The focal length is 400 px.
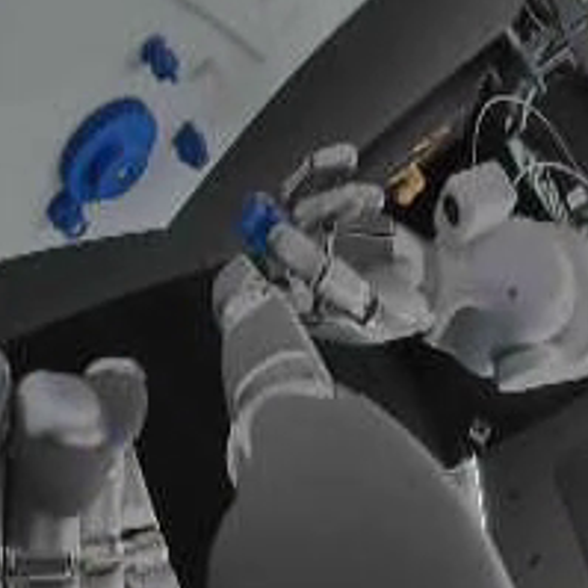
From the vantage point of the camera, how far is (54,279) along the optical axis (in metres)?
0.30

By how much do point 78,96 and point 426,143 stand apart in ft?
5.72

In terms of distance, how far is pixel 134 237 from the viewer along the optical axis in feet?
1.20

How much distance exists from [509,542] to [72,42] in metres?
2.60

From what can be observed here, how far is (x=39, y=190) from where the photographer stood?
0.655ft

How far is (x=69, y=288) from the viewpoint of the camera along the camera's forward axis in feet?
1.11

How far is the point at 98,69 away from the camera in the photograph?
0.566ft

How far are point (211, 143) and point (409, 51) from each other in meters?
0.28

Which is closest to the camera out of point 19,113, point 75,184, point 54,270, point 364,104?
point 19,113

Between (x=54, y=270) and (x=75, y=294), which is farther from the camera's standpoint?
(x=75, y=294)

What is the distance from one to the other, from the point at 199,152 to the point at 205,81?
0.04 m

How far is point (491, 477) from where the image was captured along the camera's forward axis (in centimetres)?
254.0

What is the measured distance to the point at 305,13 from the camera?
0.26m

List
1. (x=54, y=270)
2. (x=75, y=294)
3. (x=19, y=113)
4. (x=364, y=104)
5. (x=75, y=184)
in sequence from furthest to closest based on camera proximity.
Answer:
(x=364, y=104) → (x=75, y=294) → (x=54, y=270) → (x=75, y=184) → (x=19, y=113)

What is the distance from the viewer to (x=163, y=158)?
286 millimetres

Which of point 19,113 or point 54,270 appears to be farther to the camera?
point 54,270

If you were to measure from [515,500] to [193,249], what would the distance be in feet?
8.26

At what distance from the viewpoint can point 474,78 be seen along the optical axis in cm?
145.4

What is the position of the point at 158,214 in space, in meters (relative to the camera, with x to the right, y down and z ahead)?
(-0.120, -0.062, 0.356)

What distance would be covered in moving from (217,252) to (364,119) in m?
0.27

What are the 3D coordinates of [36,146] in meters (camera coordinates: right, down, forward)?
(-0.121, -0.068, 0.174)

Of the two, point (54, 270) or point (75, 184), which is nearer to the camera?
point (75, 184)

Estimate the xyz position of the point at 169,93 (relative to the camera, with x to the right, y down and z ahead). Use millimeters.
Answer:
(-68, -100, 232)
